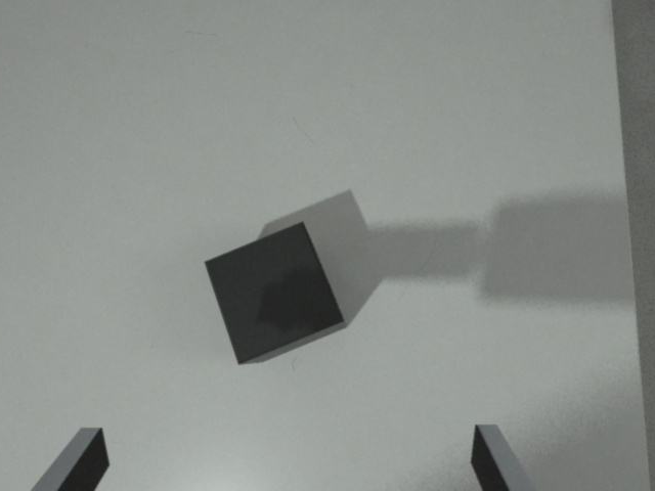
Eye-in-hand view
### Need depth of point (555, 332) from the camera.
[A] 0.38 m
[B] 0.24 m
[B] 0.24 m

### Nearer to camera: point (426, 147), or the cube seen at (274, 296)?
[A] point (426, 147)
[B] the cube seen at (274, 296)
[B] the cube seen at (274, 296)

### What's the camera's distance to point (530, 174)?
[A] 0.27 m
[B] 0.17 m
[A] 0.27 m

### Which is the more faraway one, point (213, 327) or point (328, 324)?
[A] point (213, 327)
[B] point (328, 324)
[A] point (213, 327)

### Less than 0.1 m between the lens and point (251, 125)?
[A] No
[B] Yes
[A] No

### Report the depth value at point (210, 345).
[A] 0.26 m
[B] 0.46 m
[A] 0.26 m

